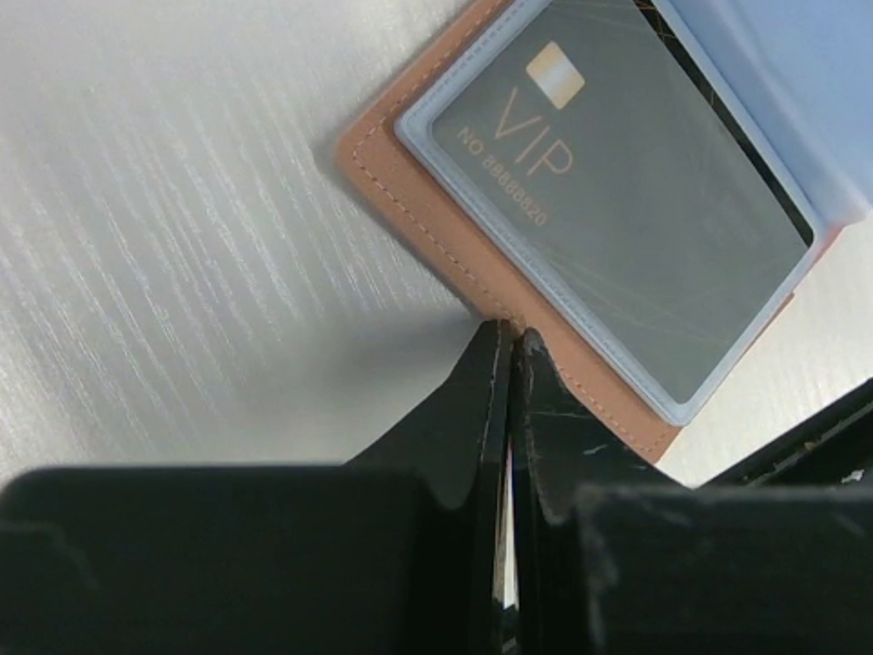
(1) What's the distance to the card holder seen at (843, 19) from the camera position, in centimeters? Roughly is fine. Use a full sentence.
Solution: The card holder seen at (843, 19) sits 16 centimeters from the camera.
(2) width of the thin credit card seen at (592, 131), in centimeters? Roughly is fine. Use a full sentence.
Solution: From the image, the width of the thin credit card seen at (592, 131) is estimated at 5 centimeters.
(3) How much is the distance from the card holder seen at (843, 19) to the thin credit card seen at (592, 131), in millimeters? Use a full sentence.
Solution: distance from the card holder seen at (843, 19) to the thin credit card seen at (592, 131) is roughly 71 millimeters
